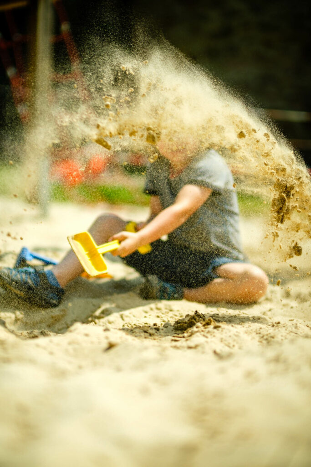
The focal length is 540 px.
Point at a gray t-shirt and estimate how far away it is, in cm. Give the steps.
Location: (212, 212)
Edges: (160, 156), (236, 258)
Size in pixels = sqrt((236 - 160)^2 + (258 - 156)^2) = 127 px
Real size: about 32.7 cm
Distance = focal length * real size / size in pixels = 540 * 32.7 / 127 = 139.0 cm
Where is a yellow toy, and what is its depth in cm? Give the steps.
Location: (97, 251)
Edges: (75, 253), (149, 245)
Size in pixels = sqrt((149 - 75)^2 + (253 - 245)^2) = 74 px
Real size: about 17.5 cm
Distance = focal length * real size / size in pixels = 540 * 17.5 / 74 = 127.7 cm
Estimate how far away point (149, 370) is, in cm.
96.0
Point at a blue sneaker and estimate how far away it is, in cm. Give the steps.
Location: (160, 289)
Edges: (140, 287), (183, 293)
Size in pixels = sqrt((183 - 140)^2 + (293 - 287)^2) = 43 px
Real size: about 11.2 cm
Distance = focal length * real size / size in pixels = 540 * 11.2 / 43 = 140.7 cm
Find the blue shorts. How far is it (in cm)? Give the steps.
Location: (178, 264)
Edges: (123, 258), (244, 261)
Size in pixels = sqrt((244 - 123)^2 + (261 - 258)^2) = 121 px
Real size: about 32.0 cm
Distance = focal length * real size / size in pixels = 540 * 32.0 / 121 = 142.8 cm
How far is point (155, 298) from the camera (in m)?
1.390
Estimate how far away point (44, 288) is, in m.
1.324
